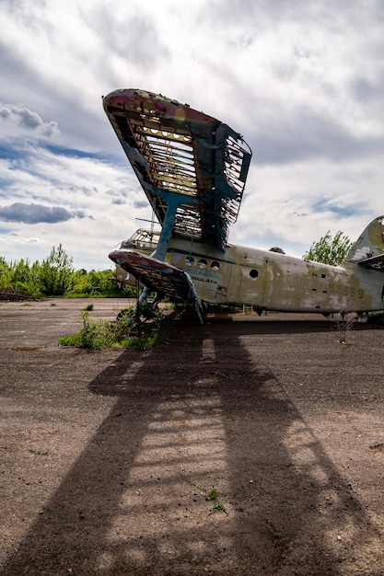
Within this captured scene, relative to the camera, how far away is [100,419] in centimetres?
578

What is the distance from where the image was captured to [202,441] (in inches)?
197

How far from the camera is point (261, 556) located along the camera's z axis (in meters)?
2.97

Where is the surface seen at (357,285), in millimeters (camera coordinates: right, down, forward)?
(7596, -106, 17562)

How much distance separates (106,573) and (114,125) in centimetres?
812

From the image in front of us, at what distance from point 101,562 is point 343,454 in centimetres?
304

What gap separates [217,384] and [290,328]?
8.35 meters

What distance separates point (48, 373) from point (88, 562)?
226 inches

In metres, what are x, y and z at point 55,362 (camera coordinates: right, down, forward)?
(-3.23, 1.76, 9.09)

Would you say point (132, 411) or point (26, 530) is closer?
point (26, 530)

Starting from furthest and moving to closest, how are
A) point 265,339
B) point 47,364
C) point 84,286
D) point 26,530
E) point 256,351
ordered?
1. point 84,286
2. point 265,339
3. point 256,351
4. point 47,364
5. point 26,530

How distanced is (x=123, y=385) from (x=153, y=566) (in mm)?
4736

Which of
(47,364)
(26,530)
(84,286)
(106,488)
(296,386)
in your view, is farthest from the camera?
(84,286)

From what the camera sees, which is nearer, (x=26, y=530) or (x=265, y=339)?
(x=26, y=530)

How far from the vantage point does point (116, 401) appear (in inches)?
259

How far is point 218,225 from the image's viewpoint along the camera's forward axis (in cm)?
1364

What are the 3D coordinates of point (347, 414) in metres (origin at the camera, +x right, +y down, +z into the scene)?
(2.43, 1.97, 5.97)

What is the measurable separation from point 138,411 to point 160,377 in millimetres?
1953

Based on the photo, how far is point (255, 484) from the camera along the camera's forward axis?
395cm

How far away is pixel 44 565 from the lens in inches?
112

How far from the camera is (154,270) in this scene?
10.6 meters

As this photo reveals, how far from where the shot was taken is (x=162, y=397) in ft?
22.4

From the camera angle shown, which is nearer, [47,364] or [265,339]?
[47,364]
